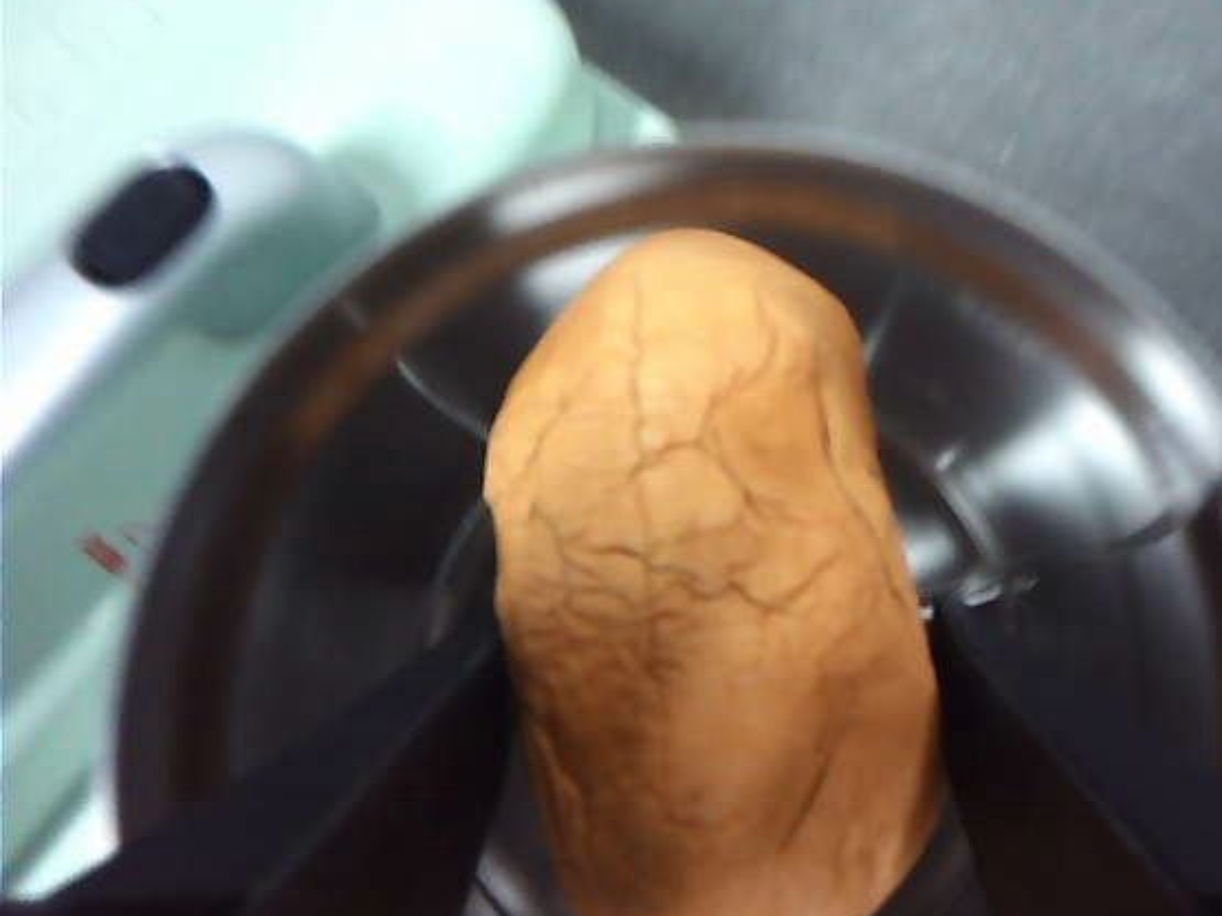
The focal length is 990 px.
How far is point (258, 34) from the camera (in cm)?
19.8
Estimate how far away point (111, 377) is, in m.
0.151
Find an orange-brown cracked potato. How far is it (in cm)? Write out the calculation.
Location: (701, 573)
Edges: (503, 629), (902, 549)
Apparent size = sqrt((902 - 503)^2 + (629 - 549)^2) = 407 px
Physical size ≈ 4.6 cm
Depth = focal length * physical size / apparent size = 990 * 4.6 / 407 = 11.2 cm
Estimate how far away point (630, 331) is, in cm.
11.5
